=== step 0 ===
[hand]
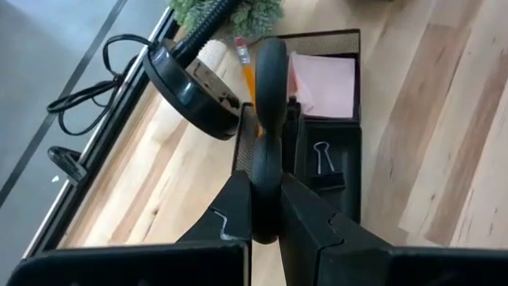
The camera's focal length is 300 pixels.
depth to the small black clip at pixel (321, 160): 33.2 cm
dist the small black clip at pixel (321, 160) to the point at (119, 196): 26.9 cm
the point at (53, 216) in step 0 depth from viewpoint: 39.6 cm
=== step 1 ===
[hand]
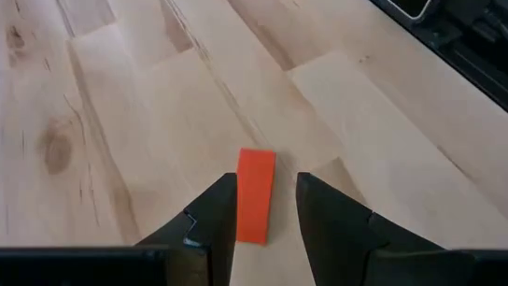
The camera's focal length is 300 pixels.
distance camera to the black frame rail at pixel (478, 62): 20.1 cm
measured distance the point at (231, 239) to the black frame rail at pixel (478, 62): 20.8 cm
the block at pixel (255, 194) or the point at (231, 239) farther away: The block at pixel (255, 194)
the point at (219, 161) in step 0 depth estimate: 37.5 cm
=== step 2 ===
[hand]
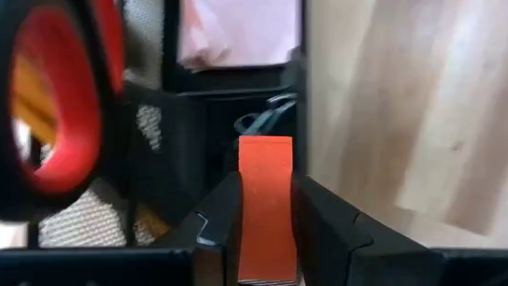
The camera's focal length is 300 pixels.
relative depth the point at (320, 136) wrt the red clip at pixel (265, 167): 9.0 cm
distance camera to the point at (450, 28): 16.8 cm
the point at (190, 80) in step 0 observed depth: 27.8 cm
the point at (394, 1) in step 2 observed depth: 17.7 cm
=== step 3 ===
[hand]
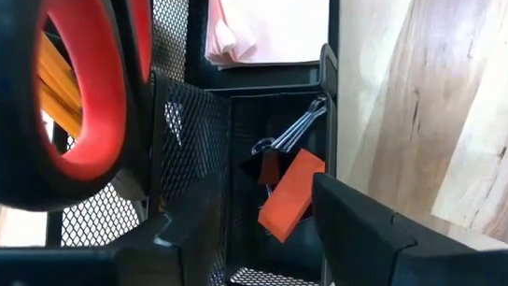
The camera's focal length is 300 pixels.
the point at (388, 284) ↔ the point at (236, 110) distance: 15.4 cm
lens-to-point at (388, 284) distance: 6.2 cm
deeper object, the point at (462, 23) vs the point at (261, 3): The point at (261, 3)
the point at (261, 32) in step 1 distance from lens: 23.3 cm
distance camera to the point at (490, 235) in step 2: 16.2 cm
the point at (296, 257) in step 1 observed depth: 15.4 cm
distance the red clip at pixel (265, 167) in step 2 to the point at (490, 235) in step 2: 14.2 cm
